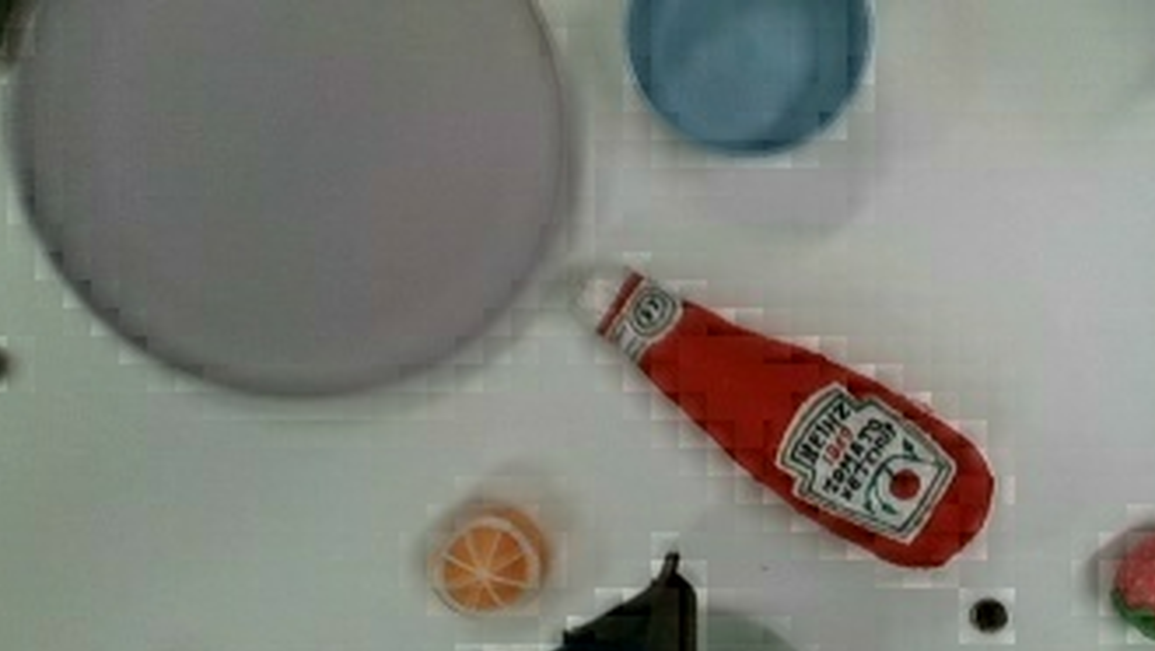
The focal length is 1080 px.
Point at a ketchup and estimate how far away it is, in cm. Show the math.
Location: (831, 439)
Edge pixels: (586, 308), (981, 527)
Apparent size = √((981 - 586)² + (527 - 308)²) = 452 px
Physical size ≈ 20.6 cm
Distance from the camera = focal length × physical size / apparent size = 1080 × 20.6 / 452 = 49.2 cm
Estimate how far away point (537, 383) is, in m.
0.532
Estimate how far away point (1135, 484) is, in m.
0.512
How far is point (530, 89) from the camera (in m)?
0.484
